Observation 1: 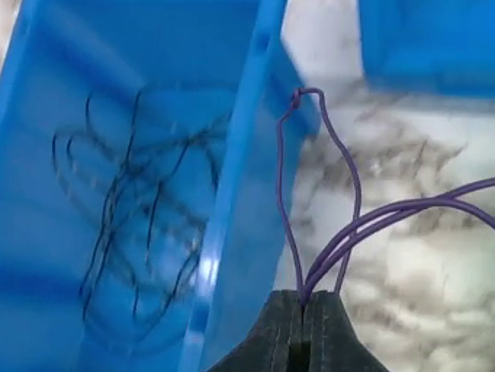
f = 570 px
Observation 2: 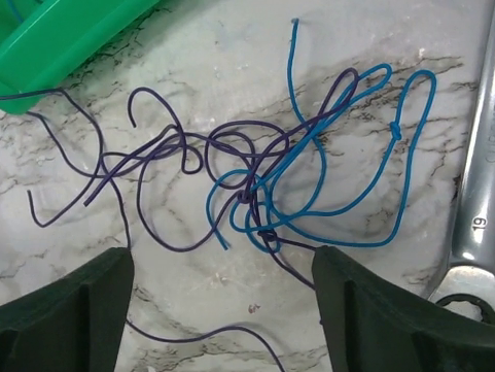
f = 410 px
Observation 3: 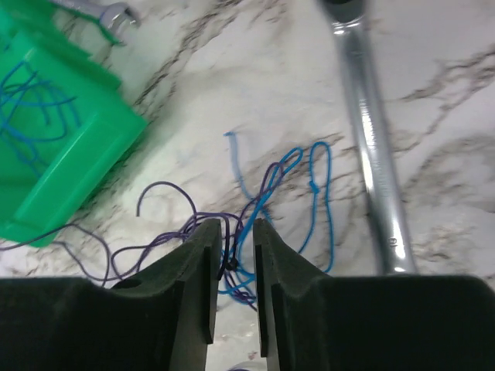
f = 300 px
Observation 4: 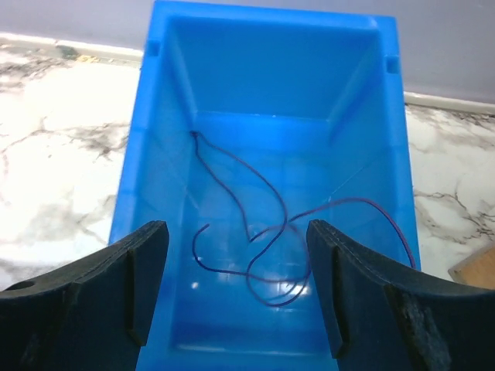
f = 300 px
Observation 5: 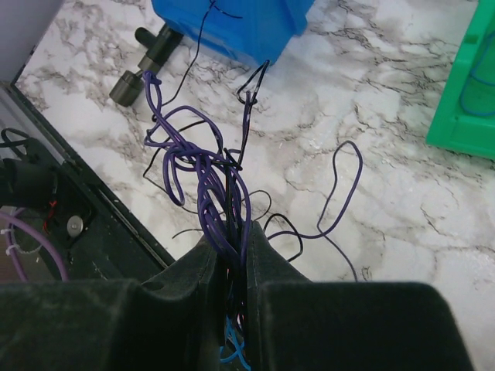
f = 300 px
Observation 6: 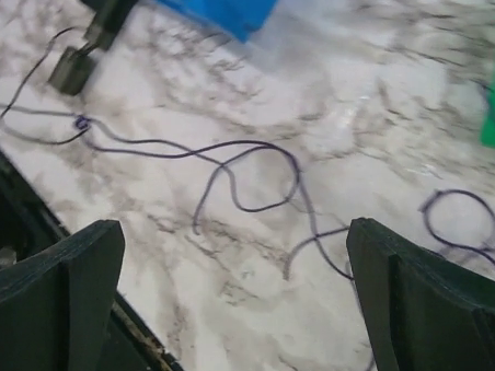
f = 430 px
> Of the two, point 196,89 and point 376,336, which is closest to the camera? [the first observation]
point 376,336
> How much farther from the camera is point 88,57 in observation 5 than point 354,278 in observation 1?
115 mm
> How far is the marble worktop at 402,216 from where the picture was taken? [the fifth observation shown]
approximately 263 mm
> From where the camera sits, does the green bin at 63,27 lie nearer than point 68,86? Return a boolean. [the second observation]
true
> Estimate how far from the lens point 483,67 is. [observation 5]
approximately 254 mm
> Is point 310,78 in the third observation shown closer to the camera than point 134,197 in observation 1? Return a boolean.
true
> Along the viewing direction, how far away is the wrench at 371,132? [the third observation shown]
approximately 178 mm
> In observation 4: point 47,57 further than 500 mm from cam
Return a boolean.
false
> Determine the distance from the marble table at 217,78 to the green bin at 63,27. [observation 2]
approximately 74 mm
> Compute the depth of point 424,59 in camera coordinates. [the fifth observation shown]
approximately 277 mm
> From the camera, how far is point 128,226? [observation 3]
approximately 226 mm
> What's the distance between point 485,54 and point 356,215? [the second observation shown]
approximately 87 mm
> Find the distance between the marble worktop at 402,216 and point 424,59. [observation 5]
approximately 146 mm
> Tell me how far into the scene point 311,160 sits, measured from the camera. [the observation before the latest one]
approximately 302 mm
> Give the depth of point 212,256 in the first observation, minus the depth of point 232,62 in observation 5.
-98 mm
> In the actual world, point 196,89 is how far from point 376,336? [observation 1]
approximately 211 mm
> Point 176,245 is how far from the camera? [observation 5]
approximately 347 mm
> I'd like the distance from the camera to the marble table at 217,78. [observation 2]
approximately 207 mm
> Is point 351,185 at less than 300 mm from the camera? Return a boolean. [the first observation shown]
false
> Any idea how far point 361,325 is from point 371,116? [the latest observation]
approximately 132 mm
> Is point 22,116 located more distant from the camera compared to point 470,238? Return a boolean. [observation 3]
true
